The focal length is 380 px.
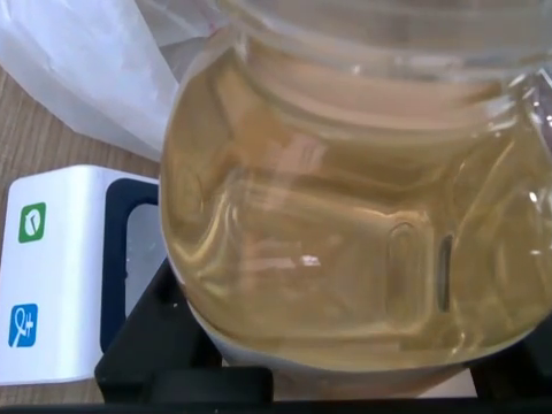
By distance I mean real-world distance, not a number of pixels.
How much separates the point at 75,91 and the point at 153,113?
0.127 ft

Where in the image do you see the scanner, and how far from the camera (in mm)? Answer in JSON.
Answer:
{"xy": [63, 276], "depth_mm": 175}

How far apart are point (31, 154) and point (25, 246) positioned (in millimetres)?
58

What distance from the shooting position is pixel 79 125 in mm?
223

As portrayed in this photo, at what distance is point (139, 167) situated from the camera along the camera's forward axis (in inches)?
10.49

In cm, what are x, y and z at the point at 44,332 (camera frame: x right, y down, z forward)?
(-10.2, 5.5, 17.0)

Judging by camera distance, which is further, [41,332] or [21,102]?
[21,102]

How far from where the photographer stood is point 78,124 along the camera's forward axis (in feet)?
0.728

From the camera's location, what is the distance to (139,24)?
0.177 meters

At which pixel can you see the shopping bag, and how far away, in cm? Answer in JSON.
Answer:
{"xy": [83, 69], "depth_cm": 18.1}

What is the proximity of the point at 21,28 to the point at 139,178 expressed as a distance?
8.5 cm

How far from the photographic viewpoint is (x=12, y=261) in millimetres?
186

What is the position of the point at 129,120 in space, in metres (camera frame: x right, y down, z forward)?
(-0.078, -0.047, 0.205)

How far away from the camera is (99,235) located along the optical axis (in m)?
0.182

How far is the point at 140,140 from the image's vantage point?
219mm

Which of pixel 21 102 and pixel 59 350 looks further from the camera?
pixel 21 102

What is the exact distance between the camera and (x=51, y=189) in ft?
0.620

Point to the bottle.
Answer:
[375, 219]

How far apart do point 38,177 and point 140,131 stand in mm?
55
